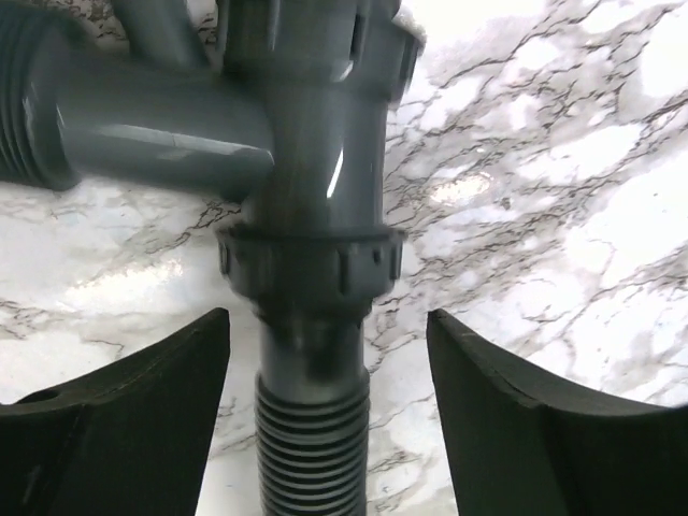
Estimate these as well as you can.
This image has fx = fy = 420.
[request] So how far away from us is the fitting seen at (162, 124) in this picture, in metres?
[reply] 0.118 metres
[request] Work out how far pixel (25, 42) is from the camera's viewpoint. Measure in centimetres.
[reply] 10.7 centimetres
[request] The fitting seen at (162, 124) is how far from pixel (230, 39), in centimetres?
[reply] 3.3 centimetres
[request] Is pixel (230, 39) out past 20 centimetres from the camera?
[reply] No
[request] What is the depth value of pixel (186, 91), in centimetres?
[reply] 11.9 centimetres
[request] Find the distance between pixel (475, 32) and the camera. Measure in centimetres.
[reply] 18.7 centimetres
